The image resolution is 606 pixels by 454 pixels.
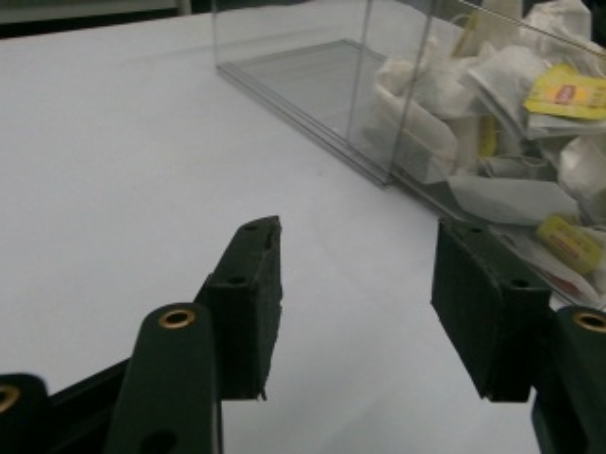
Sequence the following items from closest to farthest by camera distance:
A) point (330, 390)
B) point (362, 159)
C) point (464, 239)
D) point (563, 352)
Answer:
point (563, 352)
point (464, 239)
point (330, 390)
point (362, 159)

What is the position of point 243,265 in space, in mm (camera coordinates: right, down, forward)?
(-12, 8, 81)

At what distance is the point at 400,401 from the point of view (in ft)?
0.692

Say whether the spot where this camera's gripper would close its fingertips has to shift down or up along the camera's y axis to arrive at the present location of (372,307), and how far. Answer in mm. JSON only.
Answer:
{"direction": "down", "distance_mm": 45}

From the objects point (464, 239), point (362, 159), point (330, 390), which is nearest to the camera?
point (464, 239)

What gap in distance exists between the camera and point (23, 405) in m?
0.056

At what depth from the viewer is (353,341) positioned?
0.777 feet

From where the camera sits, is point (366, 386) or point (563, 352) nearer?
point (563, 352)

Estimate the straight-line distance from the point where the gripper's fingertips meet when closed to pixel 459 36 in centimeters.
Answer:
24.3

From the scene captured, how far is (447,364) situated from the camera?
0.777ft

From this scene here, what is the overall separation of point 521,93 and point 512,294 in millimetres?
245

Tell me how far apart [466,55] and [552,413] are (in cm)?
27.9

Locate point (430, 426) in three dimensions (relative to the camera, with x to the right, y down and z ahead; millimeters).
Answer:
(64, 101, 203)

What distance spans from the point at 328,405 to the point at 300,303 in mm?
66

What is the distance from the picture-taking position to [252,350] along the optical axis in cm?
7.8

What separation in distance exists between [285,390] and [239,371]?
0.142 m

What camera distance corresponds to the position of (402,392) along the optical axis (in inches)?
8.48

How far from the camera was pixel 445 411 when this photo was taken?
210 millimetres

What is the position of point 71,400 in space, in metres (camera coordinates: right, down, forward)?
(-0.036, 0.027, 0.064)

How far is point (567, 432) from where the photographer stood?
0.064 meters

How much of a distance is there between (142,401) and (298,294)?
20.7 cm

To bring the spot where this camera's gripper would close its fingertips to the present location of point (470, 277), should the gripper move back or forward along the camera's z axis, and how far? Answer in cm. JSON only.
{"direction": "back", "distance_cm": 2.7}

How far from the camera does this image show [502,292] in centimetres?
7.3

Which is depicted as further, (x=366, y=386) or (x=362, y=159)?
(x=362, y=159)

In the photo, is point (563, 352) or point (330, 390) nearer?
point (563, 352)

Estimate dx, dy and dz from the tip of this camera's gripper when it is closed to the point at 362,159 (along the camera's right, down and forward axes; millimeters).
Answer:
(42, -69, 269)

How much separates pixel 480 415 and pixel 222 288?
19.7 centimetres
